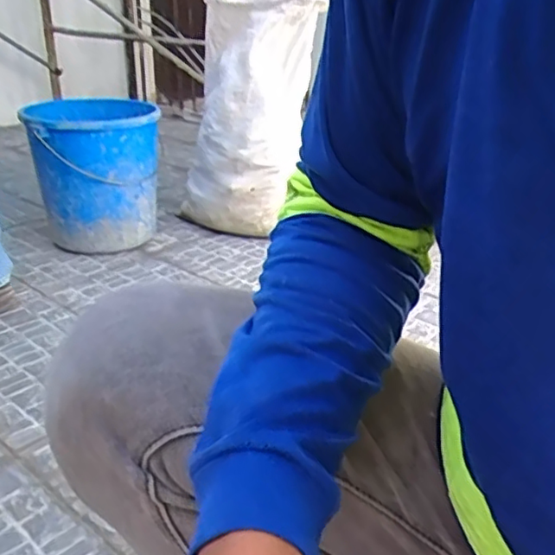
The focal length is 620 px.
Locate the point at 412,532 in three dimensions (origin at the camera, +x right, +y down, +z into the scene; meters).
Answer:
(0.080, 0.150, 0.365)

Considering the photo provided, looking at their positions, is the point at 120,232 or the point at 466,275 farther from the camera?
the point at 120,232

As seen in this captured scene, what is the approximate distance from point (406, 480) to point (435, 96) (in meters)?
0.236

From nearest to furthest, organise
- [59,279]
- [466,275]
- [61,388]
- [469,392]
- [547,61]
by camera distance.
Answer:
[547,61] < [466,275] < [469,392] < [61,388] < [59,279]

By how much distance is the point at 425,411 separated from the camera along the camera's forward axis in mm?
396

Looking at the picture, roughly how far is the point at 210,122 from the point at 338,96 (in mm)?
1392

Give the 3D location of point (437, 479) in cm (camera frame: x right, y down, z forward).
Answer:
(9.8, 12.4, 38.0)

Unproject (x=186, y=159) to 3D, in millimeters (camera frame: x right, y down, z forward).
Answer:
(-361, -468, 2458)

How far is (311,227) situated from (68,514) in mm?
670

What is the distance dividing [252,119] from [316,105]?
4.213 ft

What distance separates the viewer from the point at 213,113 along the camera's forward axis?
1.628m

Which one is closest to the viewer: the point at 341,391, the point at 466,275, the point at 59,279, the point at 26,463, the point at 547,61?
the point at 547,61

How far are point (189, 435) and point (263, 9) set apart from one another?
1391mm

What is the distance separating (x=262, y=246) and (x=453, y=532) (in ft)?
4.396

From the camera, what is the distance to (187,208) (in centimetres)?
191.5

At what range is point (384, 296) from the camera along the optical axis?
1.159 feet

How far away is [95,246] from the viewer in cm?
161.7

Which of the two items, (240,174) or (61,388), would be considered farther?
(240,174)

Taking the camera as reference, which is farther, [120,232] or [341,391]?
[120,232]

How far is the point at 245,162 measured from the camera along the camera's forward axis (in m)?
1.618

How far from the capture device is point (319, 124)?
1.067 feet

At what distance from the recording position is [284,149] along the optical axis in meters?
1.610

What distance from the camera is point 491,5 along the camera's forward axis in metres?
0.184
